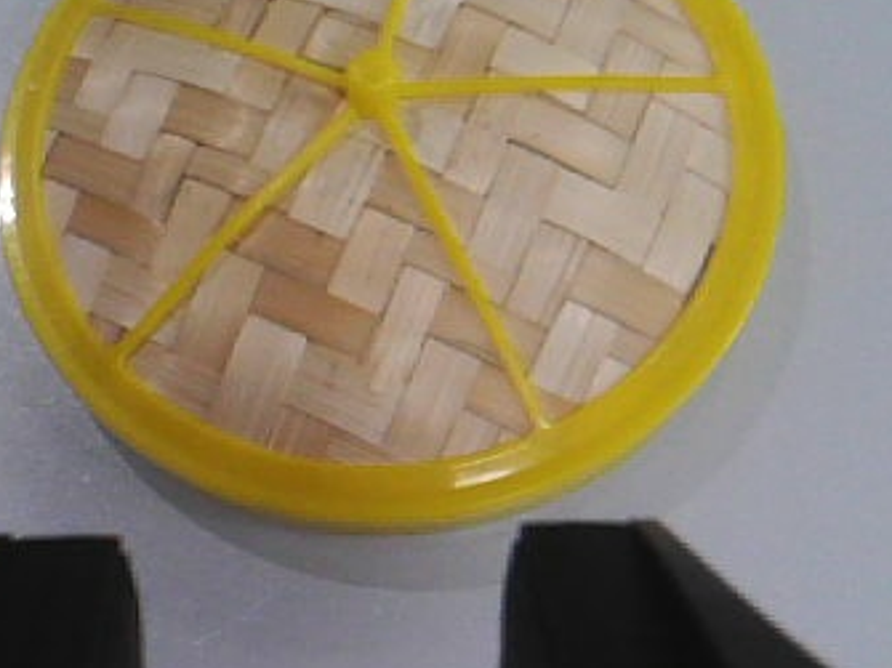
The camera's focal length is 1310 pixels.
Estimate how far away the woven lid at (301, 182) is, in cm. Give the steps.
Physical size ≈ 21.9 cm
Edges: (3, 182), (778, 182)
Size in pixels = 778 - 3 = 775 px
Depth = focal length * physical size / size in pixels = 1310 * 21.9 / 775 = 37.0 cm
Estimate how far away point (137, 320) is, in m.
0.356
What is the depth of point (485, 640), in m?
0.337
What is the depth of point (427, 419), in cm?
33.9
